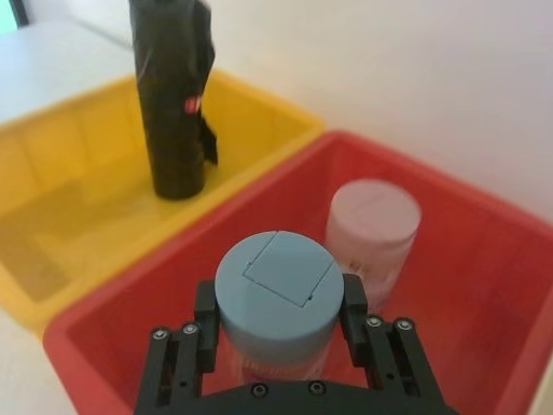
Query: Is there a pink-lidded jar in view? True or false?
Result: True
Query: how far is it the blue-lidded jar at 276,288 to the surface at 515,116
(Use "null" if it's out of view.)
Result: 24.0 cm
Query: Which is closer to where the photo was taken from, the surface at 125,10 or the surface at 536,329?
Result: The surface at 536,329
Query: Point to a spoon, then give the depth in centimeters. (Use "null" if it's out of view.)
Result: null
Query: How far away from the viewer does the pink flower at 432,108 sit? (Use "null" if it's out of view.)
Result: null
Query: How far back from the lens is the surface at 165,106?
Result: 29.0 cm
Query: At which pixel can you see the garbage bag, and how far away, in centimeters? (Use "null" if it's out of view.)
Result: 170,108, 29.2 cm
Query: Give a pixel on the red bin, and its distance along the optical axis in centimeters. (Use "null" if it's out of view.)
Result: 479,267, 28.9 cm
